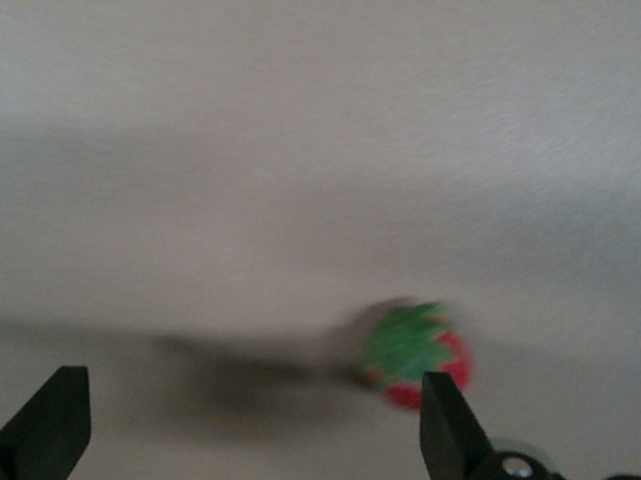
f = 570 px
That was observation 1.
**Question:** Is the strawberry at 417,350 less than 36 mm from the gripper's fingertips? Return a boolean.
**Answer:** False

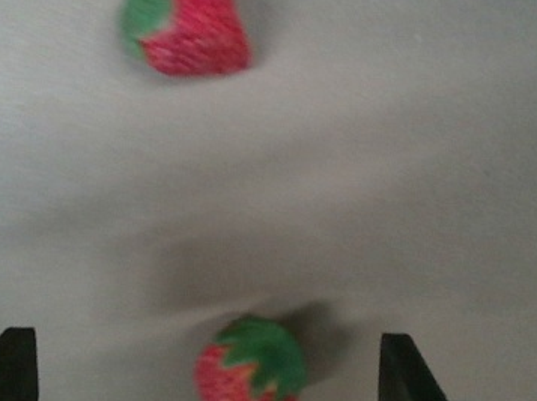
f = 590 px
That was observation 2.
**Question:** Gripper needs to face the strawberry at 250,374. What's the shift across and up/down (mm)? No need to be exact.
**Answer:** Right: 12 mm / down: 0 mm

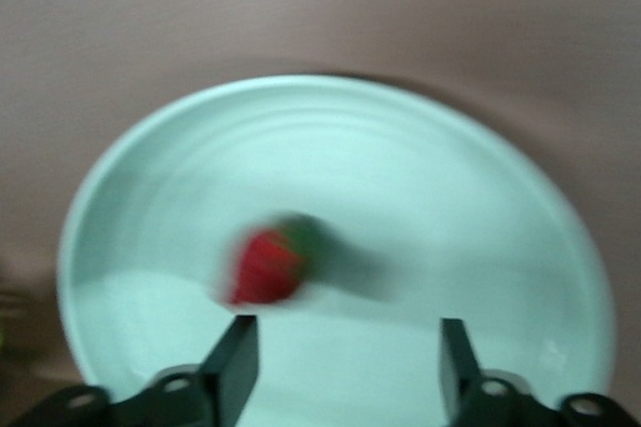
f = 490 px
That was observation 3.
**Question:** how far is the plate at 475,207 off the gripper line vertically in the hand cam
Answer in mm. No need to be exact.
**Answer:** Up: 50 mm

